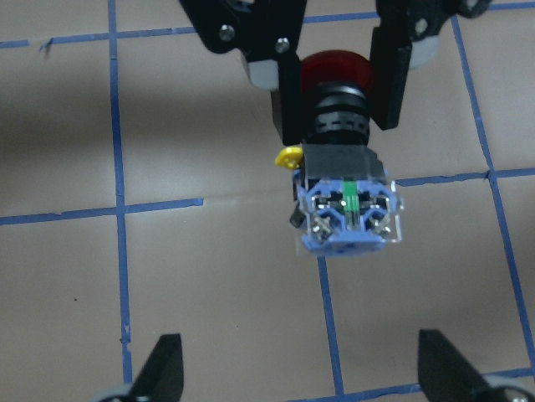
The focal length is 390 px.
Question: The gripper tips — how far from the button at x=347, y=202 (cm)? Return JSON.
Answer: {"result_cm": 6.5}

